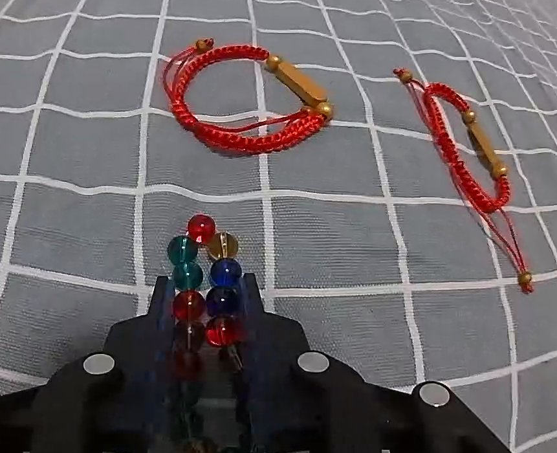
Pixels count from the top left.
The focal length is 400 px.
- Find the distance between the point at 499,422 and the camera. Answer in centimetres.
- 12.4 cm.
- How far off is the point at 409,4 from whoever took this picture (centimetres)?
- 25.4 cm.
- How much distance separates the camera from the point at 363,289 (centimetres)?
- 13.6 cm.
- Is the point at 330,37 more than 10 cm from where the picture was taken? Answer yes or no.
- Yes.
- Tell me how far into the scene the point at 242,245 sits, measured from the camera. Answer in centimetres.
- 13.5 cm.
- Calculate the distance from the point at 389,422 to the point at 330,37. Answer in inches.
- 7.7 in.
